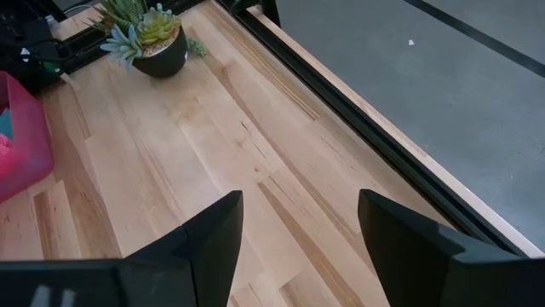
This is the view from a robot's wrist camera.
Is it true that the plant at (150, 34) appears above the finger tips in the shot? yes
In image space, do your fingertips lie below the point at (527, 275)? no
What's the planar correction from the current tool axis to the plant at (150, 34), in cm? 19.8 cm left and 8.0 cm up
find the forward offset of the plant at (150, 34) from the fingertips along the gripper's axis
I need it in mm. 340 mm
